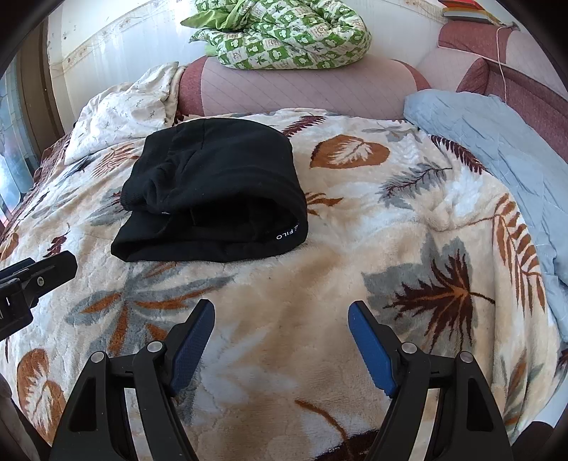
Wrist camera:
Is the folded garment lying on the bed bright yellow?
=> No, it's black.
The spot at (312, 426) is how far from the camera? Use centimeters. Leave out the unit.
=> 8.6
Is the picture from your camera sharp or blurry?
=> Sharp and evenly lit.
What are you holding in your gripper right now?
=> Nothing; my gripper's fingers are open and empty.
